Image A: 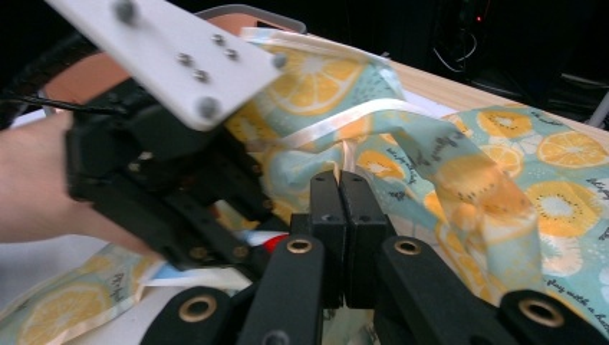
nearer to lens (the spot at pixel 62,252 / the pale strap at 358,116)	The pale strap at 358,116.
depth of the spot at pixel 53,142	13 centimeters.
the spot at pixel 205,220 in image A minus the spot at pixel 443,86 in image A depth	-28 centimeters.
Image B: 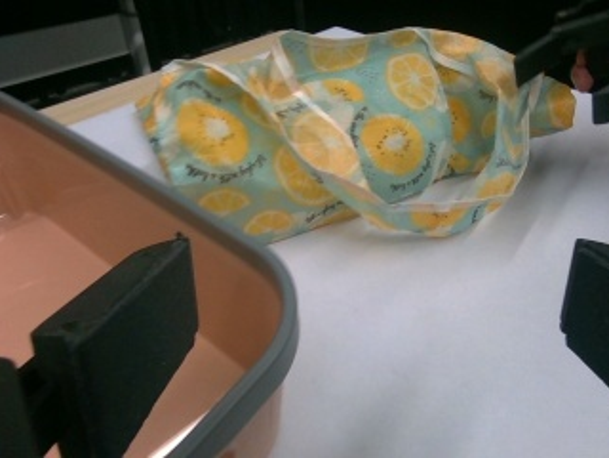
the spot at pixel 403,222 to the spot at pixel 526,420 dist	14 centimeters.
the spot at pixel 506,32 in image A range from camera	139 centimeters.
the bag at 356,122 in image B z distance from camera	29 centimeters.
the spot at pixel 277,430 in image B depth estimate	18 centimeters.
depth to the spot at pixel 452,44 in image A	152 centimeters.
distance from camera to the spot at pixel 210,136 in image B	27 centimeters.
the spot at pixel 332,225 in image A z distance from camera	8 centimeters.
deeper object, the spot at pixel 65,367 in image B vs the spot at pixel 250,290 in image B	The spot at pixel 250,290 in image B.
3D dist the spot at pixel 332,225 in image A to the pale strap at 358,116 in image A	8 centimeters.
